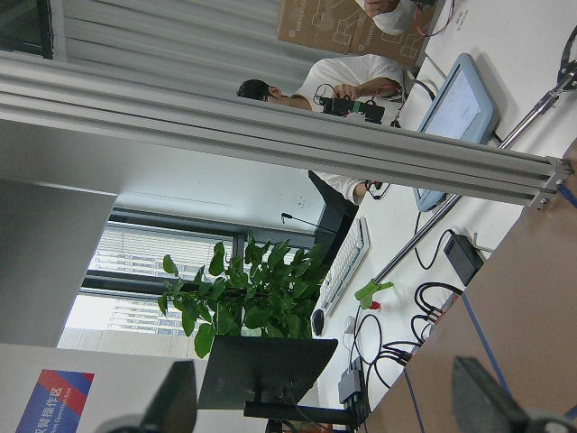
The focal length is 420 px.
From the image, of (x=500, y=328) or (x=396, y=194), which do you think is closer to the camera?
(x=500, y=328)

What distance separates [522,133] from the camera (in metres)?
0.679

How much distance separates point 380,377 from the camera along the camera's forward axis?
1.033 m

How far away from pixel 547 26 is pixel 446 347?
0.565 m

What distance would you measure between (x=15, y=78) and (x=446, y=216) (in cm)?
79.6

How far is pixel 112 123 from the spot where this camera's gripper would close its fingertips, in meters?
0.369

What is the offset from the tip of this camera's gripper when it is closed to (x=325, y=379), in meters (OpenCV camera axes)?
(0.114, 0.535, 1.366)

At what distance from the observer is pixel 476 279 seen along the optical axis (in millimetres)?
666

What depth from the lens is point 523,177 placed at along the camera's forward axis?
20.17 inches

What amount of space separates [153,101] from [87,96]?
0.207 ft

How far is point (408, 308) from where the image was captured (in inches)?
40.18

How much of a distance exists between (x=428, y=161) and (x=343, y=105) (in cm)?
71.1

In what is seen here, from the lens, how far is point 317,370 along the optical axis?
45.35 inches

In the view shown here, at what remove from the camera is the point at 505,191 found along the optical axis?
0.527 metres

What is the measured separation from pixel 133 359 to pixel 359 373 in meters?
1.900

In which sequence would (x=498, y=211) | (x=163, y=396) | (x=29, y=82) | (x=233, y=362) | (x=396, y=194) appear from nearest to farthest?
(x=163, y=396)
(x=29, y=82)
(x=498, y=211)
(x=233, y=362)
(x=396, y=194)

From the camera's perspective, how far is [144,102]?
43.0 cm

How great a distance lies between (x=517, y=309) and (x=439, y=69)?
67.8 cm

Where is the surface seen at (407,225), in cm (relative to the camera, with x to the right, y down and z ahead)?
(30.2, 2.2, 107.8)

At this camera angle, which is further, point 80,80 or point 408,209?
point 408,209

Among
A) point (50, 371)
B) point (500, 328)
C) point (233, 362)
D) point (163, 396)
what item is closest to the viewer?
point (163, 396)

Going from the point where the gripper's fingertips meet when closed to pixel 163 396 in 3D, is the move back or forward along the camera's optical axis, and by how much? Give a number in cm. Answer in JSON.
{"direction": "back", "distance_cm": 4.1}

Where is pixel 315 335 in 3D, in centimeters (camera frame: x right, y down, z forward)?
(10.1, 48.3, 171.0)

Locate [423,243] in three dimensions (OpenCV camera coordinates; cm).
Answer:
(31.5, 6.3, 99.3)

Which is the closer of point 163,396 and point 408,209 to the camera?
point 163,396

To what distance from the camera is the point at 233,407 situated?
129.8cm

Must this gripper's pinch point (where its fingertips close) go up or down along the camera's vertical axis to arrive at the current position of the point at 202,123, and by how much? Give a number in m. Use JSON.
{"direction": "up", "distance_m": 0.156}
